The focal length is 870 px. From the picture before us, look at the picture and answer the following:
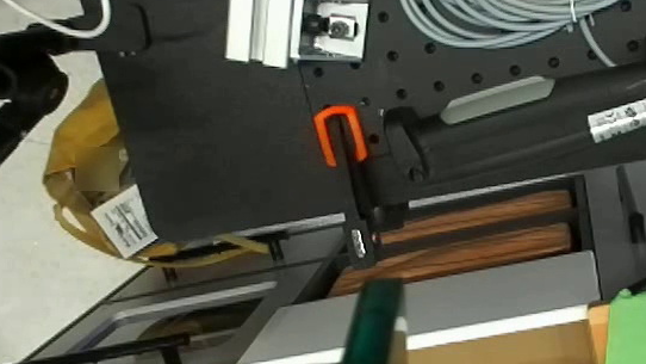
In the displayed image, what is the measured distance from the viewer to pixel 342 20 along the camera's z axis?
72.4 cm

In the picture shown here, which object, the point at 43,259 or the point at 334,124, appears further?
the point at 43,259

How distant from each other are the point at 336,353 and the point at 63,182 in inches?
25.97

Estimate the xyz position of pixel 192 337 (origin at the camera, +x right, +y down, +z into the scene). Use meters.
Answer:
(-0.148, 0.182, 1.067)

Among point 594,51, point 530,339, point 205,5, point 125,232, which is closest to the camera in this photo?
point 594,51

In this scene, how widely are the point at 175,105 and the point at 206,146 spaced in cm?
4.2

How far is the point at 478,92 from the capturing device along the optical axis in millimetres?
689

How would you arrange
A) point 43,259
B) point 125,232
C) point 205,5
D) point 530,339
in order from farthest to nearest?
point 43,259, point 125,232, point 530,339, point 205,5

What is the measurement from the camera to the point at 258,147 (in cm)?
78.3

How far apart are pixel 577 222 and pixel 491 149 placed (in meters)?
0.460

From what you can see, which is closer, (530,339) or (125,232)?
(530,339)

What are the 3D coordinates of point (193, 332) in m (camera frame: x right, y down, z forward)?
(-0.152, 0.183, 1.108)

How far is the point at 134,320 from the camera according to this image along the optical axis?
49.17 inches

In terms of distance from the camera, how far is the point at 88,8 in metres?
0.790

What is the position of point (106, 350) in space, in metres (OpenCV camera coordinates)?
(-0.241, 0.193, 1.064)

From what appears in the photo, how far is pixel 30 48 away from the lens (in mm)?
837

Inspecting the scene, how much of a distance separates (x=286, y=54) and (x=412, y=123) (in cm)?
11.9

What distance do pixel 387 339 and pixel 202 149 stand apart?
678mm

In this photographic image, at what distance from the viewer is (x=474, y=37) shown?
69.2 centimetres

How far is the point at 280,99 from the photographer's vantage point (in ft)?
2.512

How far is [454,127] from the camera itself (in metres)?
0.680

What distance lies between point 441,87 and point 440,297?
27.1 centimetres

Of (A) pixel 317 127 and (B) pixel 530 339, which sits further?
(B) pixel 530 339
